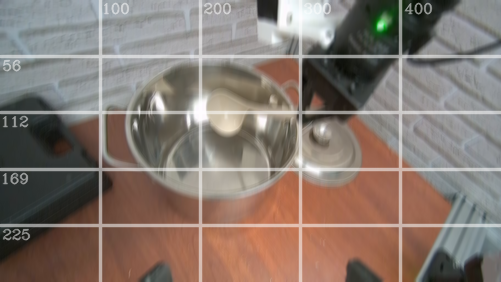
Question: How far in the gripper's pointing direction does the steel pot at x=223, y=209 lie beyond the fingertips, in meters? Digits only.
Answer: 0.160

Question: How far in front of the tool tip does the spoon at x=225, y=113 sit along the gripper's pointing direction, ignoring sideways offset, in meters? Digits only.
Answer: 0.283

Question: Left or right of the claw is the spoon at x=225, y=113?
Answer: left

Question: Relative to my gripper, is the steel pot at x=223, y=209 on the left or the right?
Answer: left

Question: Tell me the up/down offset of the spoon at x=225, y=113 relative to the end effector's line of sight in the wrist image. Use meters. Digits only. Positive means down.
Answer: -0.008

